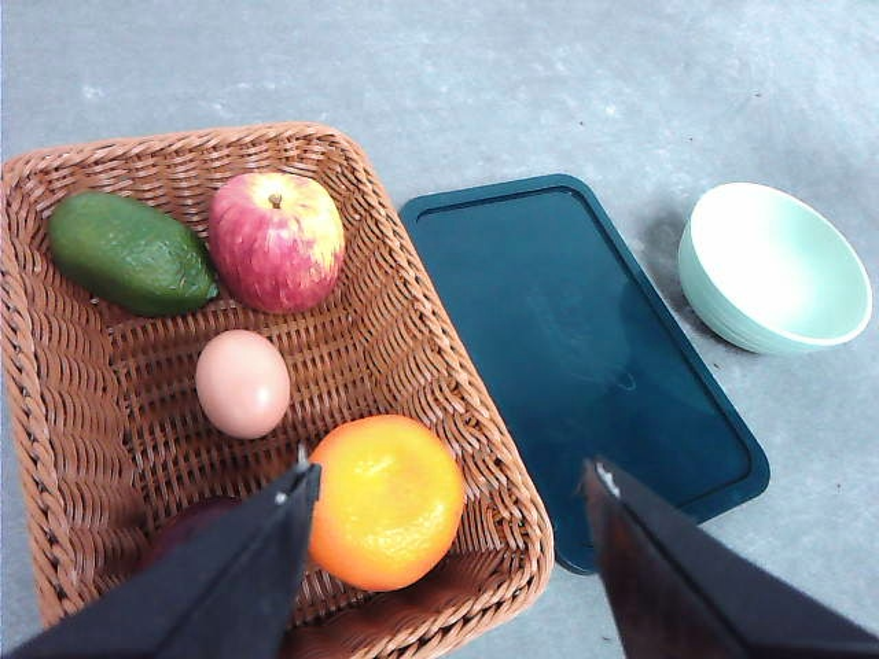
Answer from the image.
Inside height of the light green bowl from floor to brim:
0.056 m
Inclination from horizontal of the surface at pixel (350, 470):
15 degrees
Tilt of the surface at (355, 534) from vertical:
65 degrees
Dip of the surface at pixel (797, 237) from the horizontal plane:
79 degrees
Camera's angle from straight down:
34 degrees
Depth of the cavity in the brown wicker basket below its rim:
0.056 m
